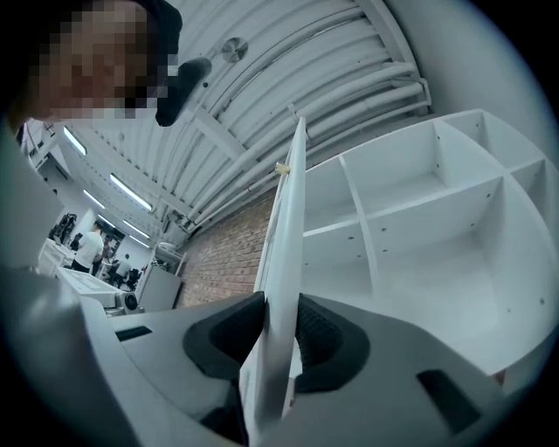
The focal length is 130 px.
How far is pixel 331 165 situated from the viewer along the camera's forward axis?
48.2 centimetres

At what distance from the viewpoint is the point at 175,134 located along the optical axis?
1.28 meters

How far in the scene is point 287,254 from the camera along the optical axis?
0.11 meters

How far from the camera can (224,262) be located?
1.23 metres

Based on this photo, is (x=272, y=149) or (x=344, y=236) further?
(x=272, y=149)

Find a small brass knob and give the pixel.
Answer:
(282, 168)

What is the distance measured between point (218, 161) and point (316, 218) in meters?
1.66

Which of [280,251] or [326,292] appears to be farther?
[326,292]

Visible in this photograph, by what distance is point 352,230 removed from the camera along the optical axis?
29.9cm

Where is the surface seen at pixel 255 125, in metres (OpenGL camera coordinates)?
(-0.259, 1.109, -1.216)

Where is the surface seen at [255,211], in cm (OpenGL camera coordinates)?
(-25.3, 16.3, -137.8)

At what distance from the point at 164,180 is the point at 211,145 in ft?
4.71

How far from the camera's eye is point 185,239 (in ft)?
10.16

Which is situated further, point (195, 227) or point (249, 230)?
point (195, 227)

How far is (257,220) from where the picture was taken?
1240 millimetres

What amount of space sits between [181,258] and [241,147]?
92.00 inches

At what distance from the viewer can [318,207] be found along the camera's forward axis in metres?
0.67

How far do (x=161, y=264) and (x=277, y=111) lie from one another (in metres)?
3.06
